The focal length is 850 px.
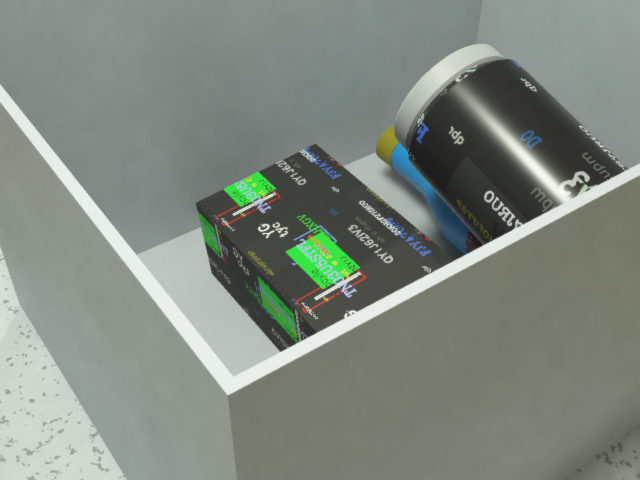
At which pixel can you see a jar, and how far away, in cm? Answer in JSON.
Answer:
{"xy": [497, 142], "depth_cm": 45.0}

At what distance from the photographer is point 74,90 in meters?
0.493

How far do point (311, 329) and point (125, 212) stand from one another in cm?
17.8

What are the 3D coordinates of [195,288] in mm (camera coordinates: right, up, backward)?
(-84, -33, -570)

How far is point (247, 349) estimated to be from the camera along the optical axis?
20.87 inches

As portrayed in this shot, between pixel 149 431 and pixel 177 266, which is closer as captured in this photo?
pixel 149 431

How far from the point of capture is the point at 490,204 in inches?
17.83

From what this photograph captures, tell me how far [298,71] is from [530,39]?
0.181 metres

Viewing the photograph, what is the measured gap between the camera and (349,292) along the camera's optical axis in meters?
0.472

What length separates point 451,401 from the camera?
323mm

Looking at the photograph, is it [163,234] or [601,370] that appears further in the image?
[163,234]

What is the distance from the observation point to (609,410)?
0.446 meters

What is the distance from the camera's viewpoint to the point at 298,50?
577 mm

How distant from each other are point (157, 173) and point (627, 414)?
1.070 ft

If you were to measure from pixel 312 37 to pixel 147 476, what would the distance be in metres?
0.315

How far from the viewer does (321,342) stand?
24.9 cm

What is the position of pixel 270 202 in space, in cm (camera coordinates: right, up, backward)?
(-3.1, 2.3, -53.0)

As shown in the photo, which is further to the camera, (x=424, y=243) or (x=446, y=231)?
(x=446, y=231)
